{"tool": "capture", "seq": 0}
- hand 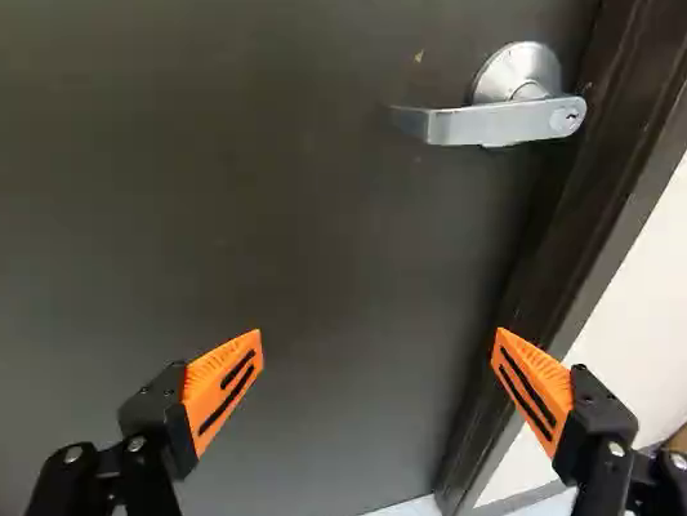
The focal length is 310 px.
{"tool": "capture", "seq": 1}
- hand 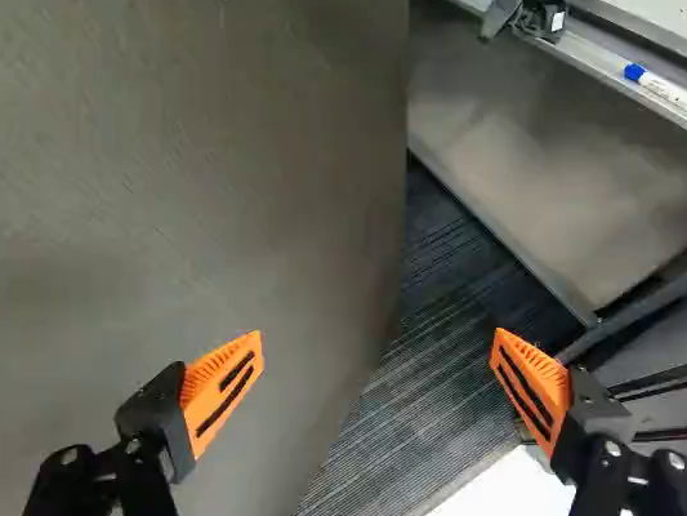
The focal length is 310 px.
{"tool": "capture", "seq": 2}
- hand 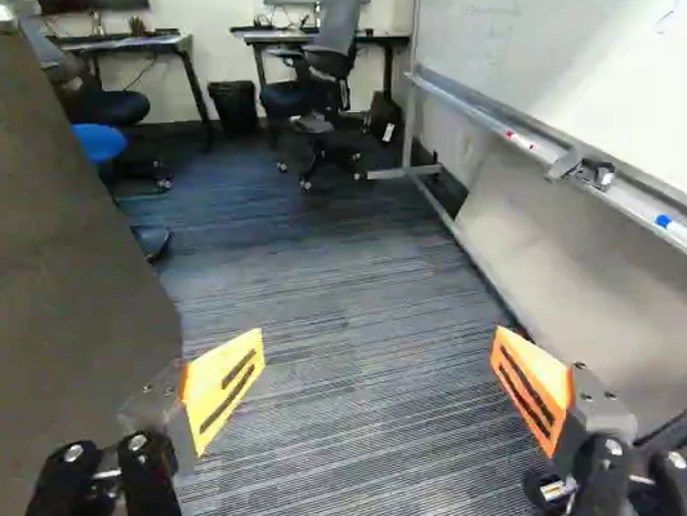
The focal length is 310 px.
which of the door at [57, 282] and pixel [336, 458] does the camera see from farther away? pixel [336, 458]
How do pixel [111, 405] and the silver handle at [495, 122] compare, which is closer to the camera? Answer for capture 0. the silver handle at [495, 122]
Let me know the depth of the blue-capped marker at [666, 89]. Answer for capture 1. 39.6 cm
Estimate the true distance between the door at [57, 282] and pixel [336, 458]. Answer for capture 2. 78.9 cm
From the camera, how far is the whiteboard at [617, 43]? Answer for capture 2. 61.4 cm
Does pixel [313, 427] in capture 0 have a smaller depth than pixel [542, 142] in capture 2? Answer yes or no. yes
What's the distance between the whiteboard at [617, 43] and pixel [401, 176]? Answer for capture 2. 160.9 cm
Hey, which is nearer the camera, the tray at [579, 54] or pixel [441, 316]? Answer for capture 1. the tray at [579, 54]
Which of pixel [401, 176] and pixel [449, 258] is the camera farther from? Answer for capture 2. pixel [401, 176]
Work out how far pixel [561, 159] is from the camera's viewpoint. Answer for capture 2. 72.7 cm
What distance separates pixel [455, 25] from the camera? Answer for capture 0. 23.3 cm
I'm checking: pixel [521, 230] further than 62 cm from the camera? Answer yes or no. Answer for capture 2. yes
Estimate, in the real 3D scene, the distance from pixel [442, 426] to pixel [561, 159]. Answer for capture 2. 83.2 cm
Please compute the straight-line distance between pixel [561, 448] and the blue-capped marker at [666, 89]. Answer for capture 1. 57.1 cm
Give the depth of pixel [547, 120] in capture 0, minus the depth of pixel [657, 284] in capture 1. -46.4 cm
